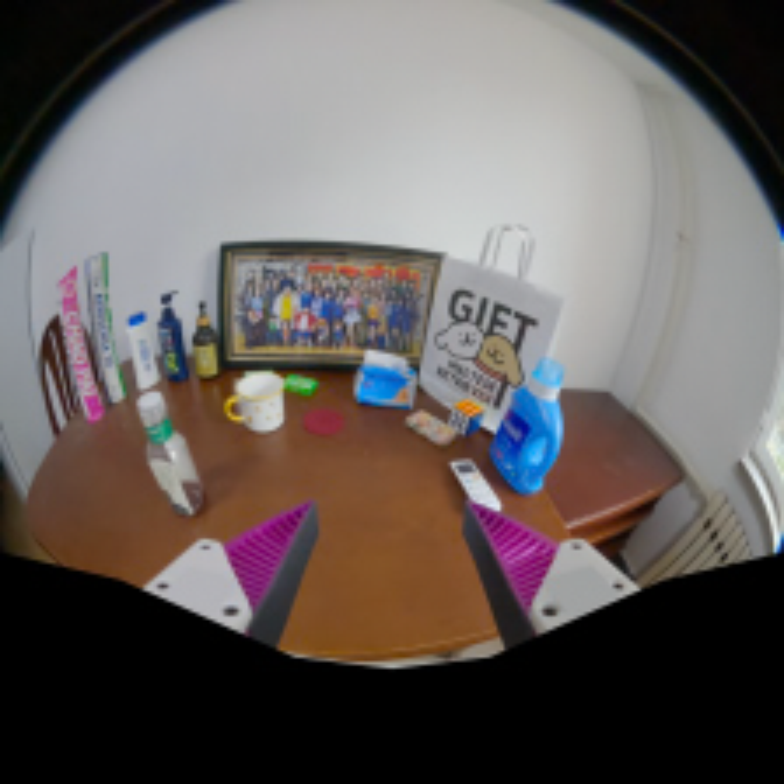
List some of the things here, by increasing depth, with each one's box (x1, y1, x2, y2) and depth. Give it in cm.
- clear glass bottle: [136, 392, 203, 514]; 30.9 cm
- blue detergent bottle: [490, 357, 564, 494]; 48.6 cm
- white remote control: [452, 458, 500, 511]; 52.6 cm
- white mug: [224, 371, 284, 434]; 52.8 cm
- white blue bottle: [126, 312, 161, 392]; 54.1 cm
- dark blue pump bottle: [158, 290, 189, 382]; 58.8 cm
- white gift bag: [420, 224, 564, 430]; 61.4 cm
- red round coaster: [304, 410, 343, 434]; 62.9 cm
- brown bottle: [192, 301, 220, 378]; 64.3 cm
- blue tissue pack: [354, 364, 416, 410]; 70.0 cm
- framed group photo: [220, 242, 444, 368]; 73.3 cm

